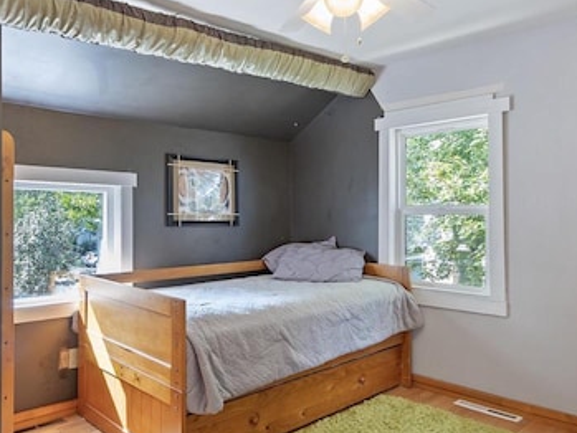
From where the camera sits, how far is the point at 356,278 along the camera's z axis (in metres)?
3.52

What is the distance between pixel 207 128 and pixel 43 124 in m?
1.18

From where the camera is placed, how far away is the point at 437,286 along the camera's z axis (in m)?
3.47

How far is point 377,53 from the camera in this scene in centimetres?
340

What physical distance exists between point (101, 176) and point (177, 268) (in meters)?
0.83

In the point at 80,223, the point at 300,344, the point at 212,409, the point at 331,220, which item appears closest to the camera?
the point at 212,409

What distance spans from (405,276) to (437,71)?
4.58 feet

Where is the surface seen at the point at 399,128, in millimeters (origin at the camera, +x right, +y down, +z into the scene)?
(773, -626, 3605)

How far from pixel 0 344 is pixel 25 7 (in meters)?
1.45

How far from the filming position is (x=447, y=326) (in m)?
3.38

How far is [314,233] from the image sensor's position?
417cm

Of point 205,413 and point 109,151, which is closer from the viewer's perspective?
point 205,413

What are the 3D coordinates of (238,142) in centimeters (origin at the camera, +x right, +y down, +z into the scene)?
(-40, -58, 394)

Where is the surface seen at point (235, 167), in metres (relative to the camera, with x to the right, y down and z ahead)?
(-0.43, -0.38, 3.92)

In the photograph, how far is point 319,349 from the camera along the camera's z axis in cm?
273

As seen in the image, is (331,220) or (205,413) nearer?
(205,413)

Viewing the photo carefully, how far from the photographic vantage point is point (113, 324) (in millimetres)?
2559

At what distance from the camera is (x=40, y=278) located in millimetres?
2920

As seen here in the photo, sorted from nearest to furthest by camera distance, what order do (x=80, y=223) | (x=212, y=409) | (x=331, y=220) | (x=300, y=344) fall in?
(x=212, y=409) → (x=300, y=344) → (x=80, y=223) → (x=331, y=220)

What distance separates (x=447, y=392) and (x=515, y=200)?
1.32 meters

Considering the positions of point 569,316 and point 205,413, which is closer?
point 205,413

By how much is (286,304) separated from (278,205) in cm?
166

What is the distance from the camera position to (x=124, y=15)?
2244 mm
